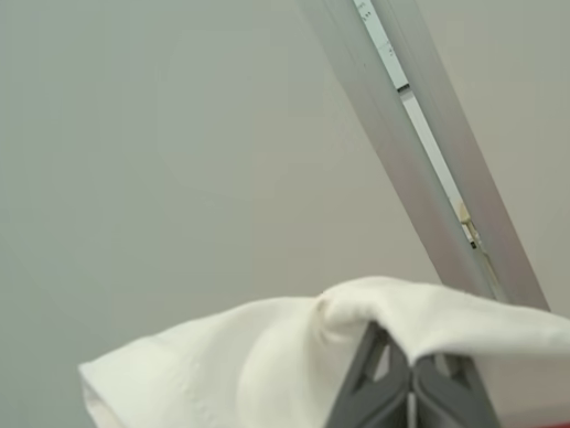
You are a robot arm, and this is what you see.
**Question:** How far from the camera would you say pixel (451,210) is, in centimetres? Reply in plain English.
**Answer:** Pixel (451,210) lies at roughly 41.6 cm from the camera.

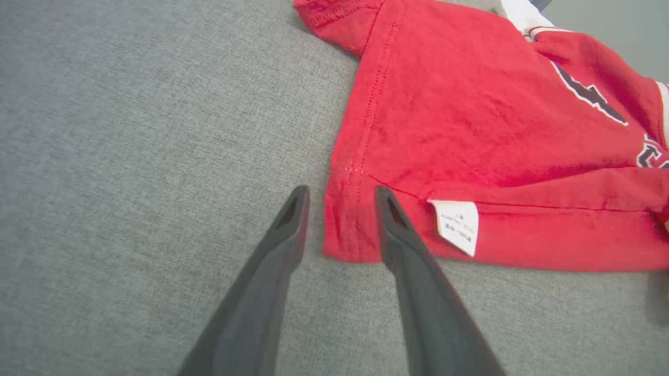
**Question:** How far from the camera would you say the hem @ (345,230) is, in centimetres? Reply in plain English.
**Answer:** The hem @ (345,230) lies at roughly 12.2 cm from the camera.

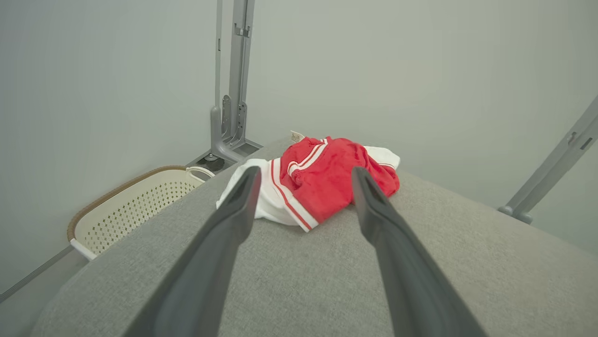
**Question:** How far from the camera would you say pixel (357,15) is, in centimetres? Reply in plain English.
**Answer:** Pixel (357,15) lies at roughly 57.6 cm from the camera.

